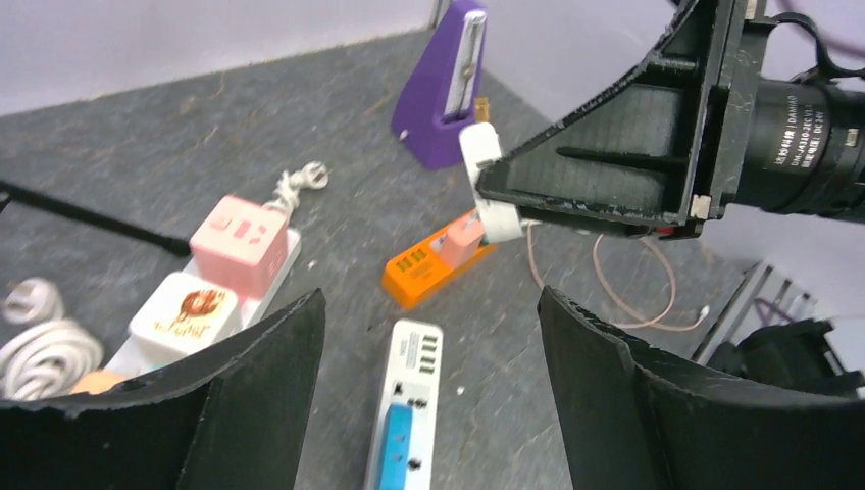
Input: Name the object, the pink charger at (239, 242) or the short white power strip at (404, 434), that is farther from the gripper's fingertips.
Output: The pink charger
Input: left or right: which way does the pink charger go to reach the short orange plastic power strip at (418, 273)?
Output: Right
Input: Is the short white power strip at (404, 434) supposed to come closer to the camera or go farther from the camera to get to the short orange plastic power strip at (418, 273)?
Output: Farther
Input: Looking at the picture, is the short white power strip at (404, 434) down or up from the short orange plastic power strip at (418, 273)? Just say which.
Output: Down
